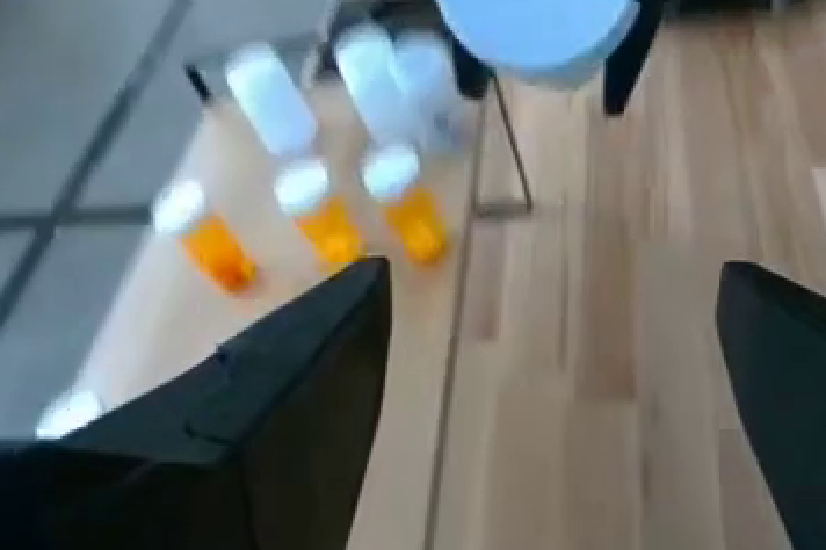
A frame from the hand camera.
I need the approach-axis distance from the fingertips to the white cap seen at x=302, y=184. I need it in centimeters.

22.6cm

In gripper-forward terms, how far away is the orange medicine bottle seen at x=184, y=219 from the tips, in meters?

0.225m

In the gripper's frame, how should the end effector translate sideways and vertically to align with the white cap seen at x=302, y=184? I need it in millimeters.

left 103mm; down 71mm

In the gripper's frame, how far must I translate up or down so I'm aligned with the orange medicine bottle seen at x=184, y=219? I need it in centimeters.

down 8.8cm

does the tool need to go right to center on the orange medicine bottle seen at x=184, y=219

no

